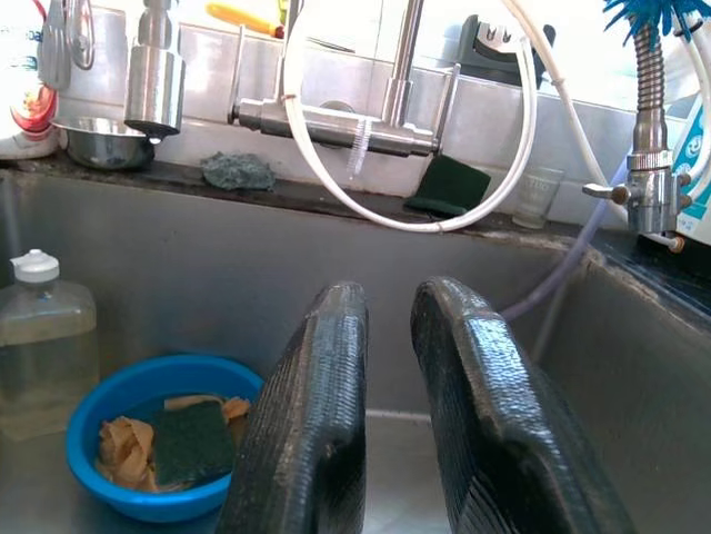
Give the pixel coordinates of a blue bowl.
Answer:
(167,376)

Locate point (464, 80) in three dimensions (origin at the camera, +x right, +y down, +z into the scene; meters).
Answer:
(0.102, -0.182, 0.431)

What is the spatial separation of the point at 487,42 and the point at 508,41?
20 millimetres

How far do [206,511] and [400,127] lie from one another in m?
0.355

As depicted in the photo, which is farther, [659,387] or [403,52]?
[403,52]

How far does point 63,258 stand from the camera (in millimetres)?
394

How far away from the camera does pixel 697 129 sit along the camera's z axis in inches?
15.70

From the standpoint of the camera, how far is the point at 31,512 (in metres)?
0.325

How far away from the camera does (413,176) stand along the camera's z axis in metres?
0.459

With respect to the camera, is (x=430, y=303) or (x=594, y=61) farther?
(x=594, y=61)

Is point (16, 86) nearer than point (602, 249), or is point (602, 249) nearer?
point (16, 86)

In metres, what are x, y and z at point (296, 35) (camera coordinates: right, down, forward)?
(-0.052, -0.186, 0.353)

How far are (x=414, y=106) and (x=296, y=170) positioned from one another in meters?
0.132

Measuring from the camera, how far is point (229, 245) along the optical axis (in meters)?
0.403

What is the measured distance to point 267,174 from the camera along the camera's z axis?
41.0 cm

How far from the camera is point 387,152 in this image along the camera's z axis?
400 mm

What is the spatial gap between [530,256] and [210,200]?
304mm

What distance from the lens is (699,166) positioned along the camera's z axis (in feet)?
1.030
